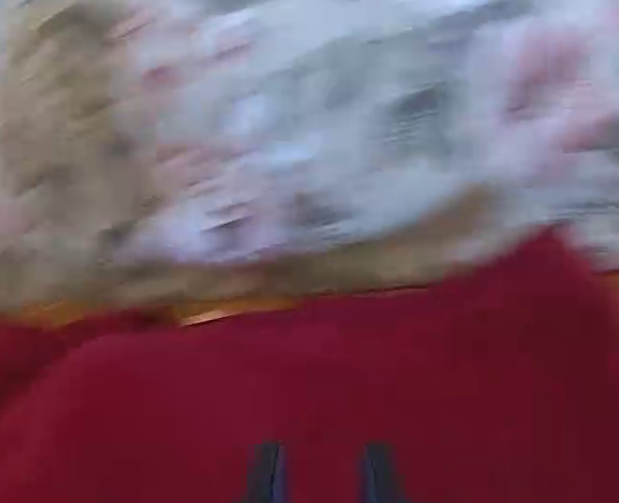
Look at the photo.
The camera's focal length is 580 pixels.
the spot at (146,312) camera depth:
306 millimeters.
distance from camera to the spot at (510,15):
196 millimeters.
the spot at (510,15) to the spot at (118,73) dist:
168 millimeters.
